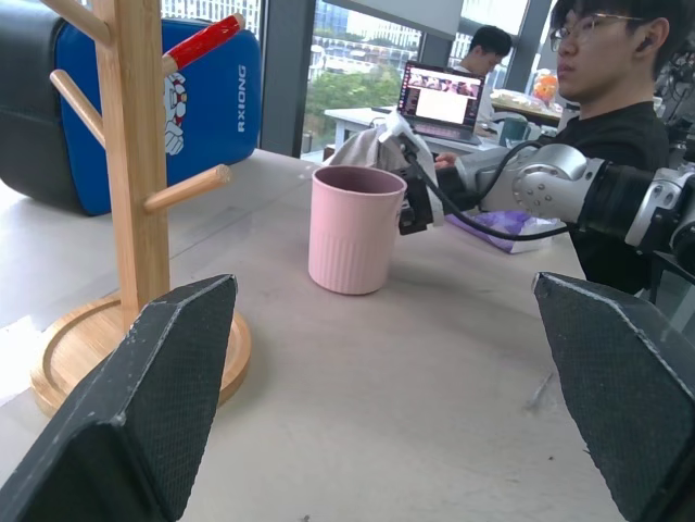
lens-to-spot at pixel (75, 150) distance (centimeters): 37.3
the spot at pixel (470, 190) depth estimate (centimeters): 41.2
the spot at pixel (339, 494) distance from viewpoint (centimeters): 20.0
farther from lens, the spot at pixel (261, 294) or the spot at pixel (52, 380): spot at pixel (261, 294)
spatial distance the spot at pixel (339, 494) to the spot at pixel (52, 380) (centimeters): 16.3
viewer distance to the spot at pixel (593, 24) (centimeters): 71.6
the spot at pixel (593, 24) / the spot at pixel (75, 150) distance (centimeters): 78.8
